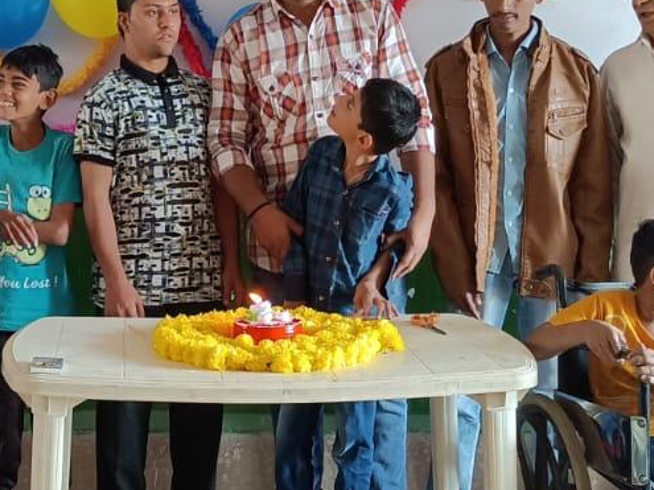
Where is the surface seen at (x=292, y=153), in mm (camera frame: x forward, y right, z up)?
(3264, -95, 245)

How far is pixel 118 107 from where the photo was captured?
3172mm

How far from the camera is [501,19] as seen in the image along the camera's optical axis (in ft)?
11.0

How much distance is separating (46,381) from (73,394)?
6 centimetres

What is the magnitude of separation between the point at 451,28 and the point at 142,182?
1.16 metres

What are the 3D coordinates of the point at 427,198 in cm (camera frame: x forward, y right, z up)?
(323, 26, 12)

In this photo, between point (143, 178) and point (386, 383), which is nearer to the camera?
point (386, 383)

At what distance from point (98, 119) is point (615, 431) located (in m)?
1.51

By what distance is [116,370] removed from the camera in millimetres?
2301

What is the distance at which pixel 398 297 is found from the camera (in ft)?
10.8

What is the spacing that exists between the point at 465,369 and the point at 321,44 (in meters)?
1.17

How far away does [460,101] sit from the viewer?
3.41m

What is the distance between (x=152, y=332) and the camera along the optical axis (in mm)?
2722

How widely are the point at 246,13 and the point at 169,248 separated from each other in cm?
70

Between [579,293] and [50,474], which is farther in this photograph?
[579,293]

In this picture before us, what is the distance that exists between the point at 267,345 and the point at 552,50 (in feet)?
4.72

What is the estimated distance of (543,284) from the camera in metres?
3.20

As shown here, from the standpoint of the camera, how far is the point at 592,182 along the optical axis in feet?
11.2

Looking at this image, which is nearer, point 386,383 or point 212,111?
point 386,383

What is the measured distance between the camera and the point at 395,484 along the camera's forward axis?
11.2ft

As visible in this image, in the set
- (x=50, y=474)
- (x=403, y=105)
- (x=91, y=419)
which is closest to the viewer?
(x=50, y=474)

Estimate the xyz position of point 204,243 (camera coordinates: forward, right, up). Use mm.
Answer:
(3292, -337, 3)

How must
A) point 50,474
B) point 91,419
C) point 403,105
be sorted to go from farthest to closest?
1. point 91,419
2. point 403,105
3. point 50,474
